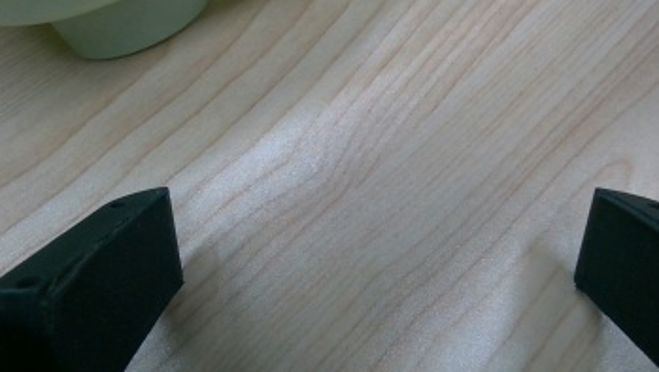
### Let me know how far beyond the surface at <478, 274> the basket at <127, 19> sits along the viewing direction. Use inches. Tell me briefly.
Roughly 0.9 inches farther from the camera.

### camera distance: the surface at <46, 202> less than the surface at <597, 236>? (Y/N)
N.

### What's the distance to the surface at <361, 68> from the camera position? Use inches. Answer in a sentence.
It's 4.8 inches away.

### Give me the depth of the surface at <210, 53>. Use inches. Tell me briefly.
5.0 inches or so.

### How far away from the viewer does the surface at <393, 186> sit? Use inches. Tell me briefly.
Around 4.1 inches.

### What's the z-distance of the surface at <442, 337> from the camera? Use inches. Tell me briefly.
Roughly 3.5 inches from the viewpoint.

